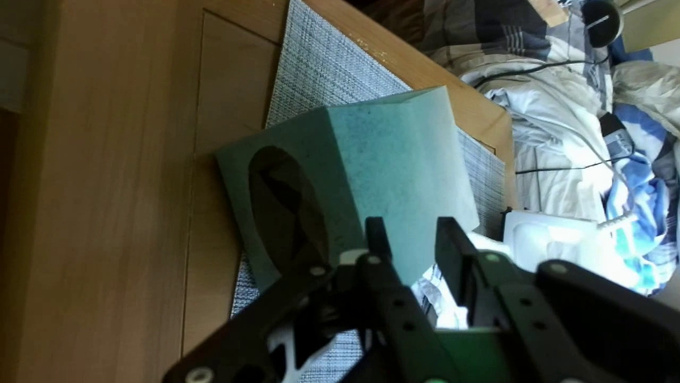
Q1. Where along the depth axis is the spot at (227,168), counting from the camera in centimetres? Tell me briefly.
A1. Seen from the camera, the spot at (227,168) lies at a depth of 25.8 cm.

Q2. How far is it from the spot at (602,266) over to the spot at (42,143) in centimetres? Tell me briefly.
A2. The straight-line distance between the spot at (602,266) and the spot at (42,143) is 59.7 cm.

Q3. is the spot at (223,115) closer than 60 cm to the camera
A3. Yes.

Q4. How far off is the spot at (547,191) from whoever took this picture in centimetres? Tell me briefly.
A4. The estimated depth of the spot at (547,191) from the camera is 88.1 cm.

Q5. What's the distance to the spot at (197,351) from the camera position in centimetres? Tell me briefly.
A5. Along the camera's viewing axis, the spot at (197,351) is 8.7 cm out.

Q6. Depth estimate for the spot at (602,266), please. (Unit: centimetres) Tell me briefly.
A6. Looking through the camera, the spot at (602,266) is about 51.1 cm away.

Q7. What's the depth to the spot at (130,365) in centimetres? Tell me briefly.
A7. From where the picture was taken, the spot at (130,365) is about 21.8 cm away.

